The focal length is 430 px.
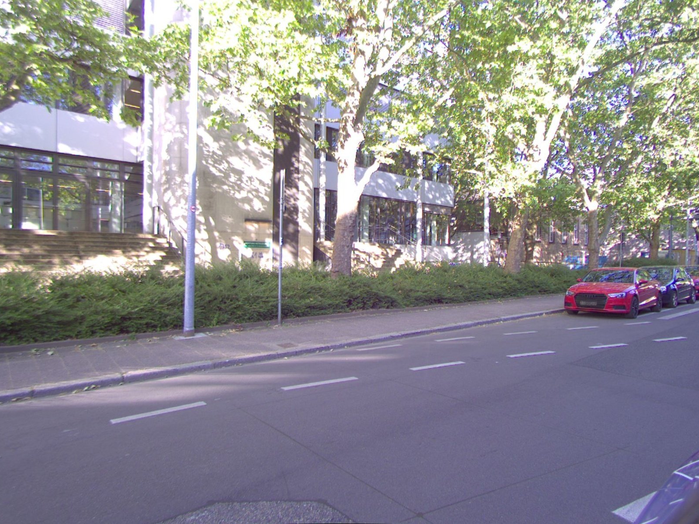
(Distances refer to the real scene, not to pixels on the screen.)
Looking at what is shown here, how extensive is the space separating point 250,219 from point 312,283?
800 centimetres

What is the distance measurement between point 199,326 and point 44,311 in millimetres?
2495

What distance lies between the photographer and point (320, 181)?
21.4 m

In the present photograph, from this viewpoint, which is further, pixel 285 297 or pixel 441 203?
pixel 441 203

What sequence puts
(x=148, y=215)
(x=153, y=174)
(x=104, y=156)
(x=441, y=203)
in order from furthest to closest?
(x=441, y=203), (x=104, y=156), (x=153, y=174), (x=148, y=215)

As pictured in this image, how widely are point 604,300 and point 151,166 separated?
51.6 feet

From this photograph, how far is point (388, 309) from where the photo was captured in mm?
11627

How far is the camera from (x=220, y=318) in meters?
8.67

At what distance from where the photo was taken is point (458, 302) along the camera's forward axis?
1371 cm

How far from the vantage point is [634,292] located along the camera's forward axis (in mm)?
12145

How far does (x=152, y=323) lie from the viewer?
7791mm

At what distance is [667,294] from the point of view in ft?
50.3

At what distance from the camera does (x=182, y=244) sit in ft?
46.7

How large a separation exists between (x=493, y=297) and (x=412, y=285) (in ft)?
12.6

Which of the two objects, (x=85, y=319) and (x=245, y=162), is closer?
(x=85, y=319)

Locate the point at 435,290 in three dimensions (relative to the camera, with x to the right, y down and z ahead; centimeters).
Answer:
(258, 83, 1311)

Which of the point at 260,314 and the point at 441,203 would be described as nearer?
the point at 260,314

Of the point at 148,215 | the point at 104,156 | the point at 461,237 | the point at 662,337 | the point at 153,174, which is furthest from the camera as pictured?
the point at 461,237

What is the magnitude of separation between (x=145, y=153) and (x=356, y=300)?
407 inches

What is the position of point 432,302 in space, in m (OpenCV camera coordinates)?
(2.50, 1.18, 13.12)

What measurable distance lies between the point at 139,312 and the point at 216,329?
1.43 m

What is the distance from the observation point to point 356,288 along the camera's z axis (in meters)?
11.2

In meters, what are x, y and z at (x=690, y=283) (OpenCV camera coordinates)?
(12.74, 0.75, 16.49)
